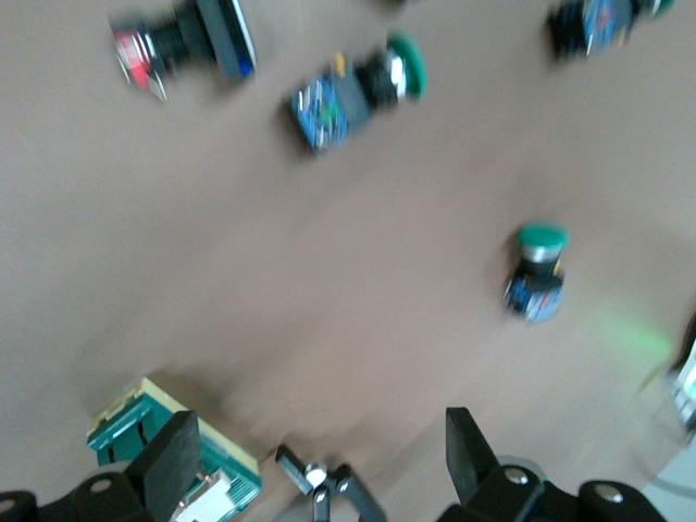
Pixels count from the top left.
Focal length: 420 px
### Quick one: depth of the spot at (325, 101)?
The spot at (325, 101) is at a depth of 229 millimeters.

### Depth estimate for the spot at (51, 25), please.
The spot at (51, 25) sits 198 millimeters from the camera.

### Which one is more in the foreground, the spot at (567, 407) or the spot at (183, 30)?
Looking at the spot at (567, 407) and the spot at (183, 30), what sits nearer the lens is the spot at (183, 30).

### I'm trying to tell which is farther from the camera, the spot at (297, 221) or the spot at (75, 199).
Between the spot at (297, 221) and the spot at (75, 199), the one lying at greater depth is the spot at (297, 221).

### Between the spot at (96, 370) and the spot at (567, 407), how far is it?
As the crow flies, the spot at (567, 407) to the spot at (96, 370) is 461 millimeters.

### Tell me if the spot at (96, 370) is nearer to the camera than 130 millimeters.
No

